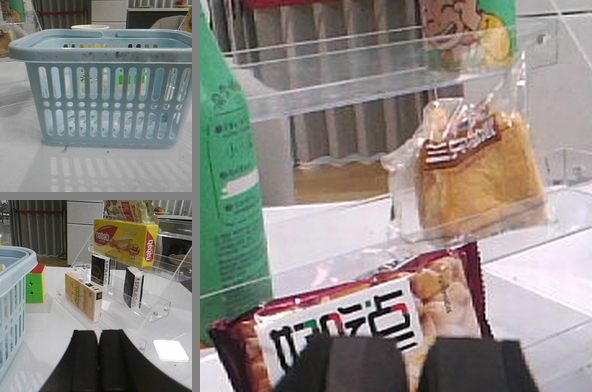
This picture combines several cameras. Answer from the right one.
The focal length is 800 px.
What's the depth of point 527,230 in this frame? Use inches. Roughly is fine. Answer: 19
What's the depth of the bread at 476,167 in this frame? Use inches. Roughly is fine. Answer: 19
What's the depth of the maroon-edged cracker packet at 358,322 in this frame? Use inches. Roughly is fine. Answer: 15
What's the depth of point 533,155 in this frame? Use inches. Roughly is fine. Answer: 19
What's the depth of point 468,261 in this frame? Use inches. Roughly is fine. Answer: 16
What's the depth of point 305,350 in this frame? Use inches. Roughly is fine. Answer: 4
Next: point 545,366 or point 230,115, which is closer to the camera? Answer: point 230,115
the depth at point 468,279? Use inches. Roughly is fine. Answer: 16
